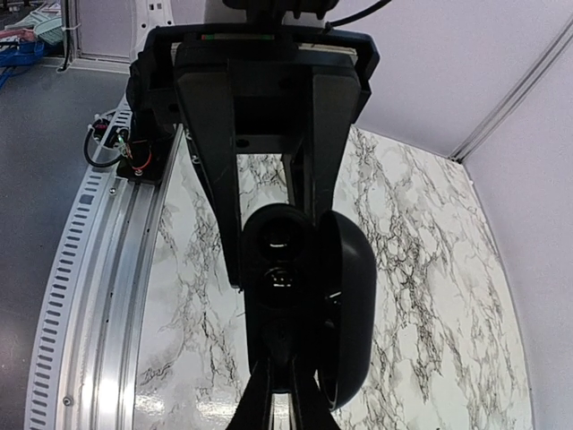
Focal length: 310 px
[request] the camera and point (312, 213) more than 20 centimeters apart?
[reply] no
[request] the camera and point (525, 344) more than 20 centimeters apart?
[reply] yes
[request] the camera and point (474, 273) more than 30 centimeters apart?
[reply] yes
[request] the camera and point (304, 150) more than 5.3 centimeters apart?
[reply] yes
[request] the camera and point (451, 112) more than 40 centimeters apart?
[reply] yes
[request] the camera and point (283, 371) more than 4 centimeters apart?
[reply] yes
